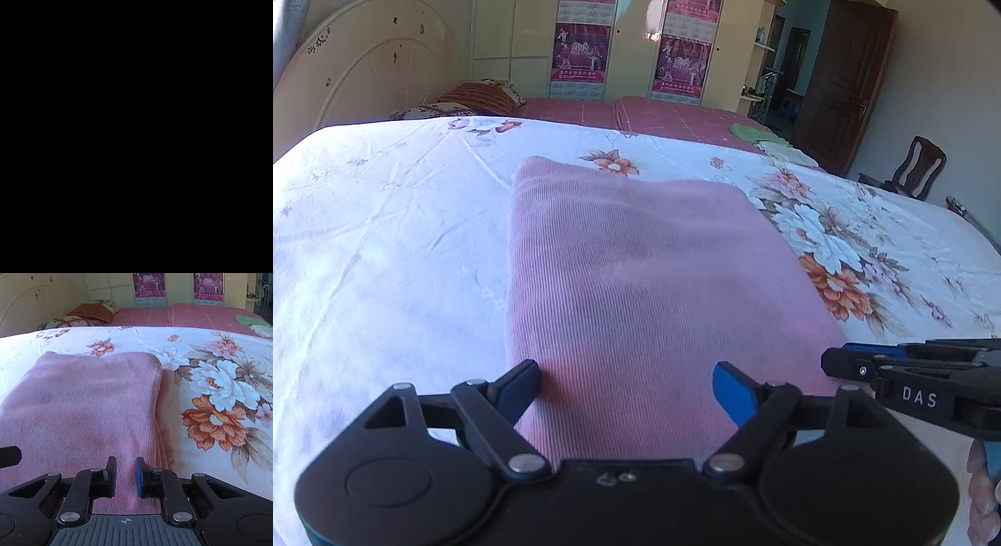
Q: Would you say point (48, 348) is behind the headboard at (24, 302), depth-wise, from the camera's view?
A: No.
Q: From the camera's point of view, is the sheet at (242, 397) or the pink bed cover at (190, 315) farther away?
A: The pink bed cover.
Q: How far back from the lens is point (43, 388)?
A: 248 mm.
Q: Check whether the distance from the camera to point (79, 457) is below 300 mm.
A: Yes.
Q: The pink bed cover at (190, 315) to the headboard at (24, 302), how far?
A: 1270 mm.
